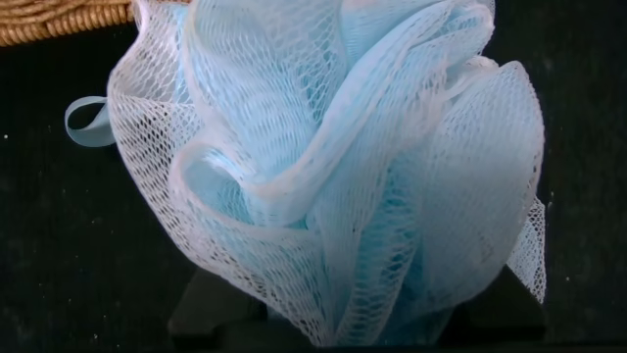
Seen from the camera, the point at [408, 243] lies at a depth of 0.070 meters.
Seen from the camera, the point at [35, 57] lies at a depth of 0.133 meters.
Seen from the camera, the point at [149, 319] lies at a depth of 0.137 meters.
Seen from the camera, the point at [604, 67] lies at a depth of 0.174 meters.
Seen from the camera, the point at [567, 66] lies at a depth of 0.171 meters.
Seen from the camera, the point at [480, 308] lies at a depth of 0.069 meters.
